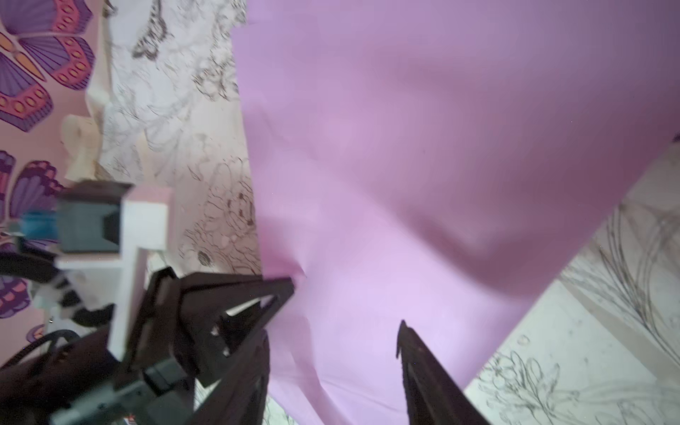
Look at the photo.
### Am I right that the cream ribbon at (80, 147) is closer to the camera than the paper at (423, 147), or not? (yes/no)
no

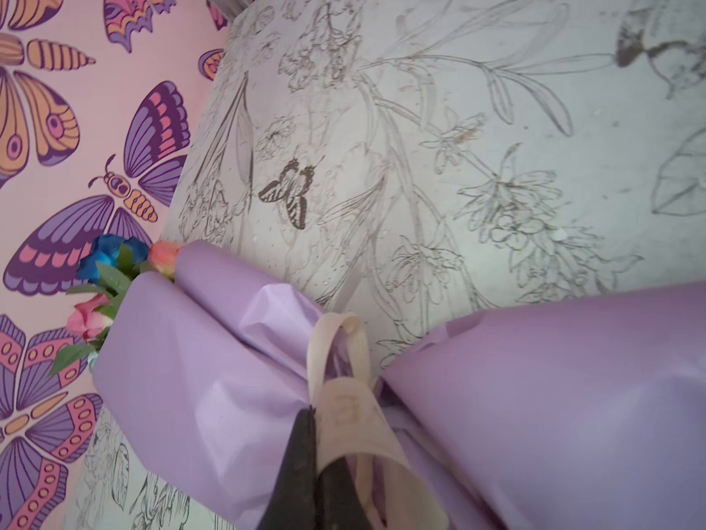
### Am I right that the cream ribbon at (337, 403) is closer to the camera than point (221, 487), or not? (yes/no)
yes

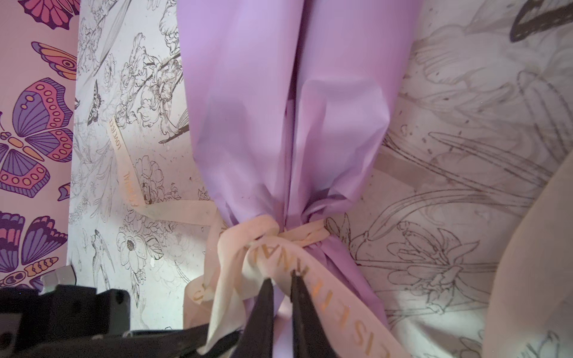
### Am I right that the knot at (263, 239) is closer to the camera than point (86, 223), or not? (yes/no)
yes

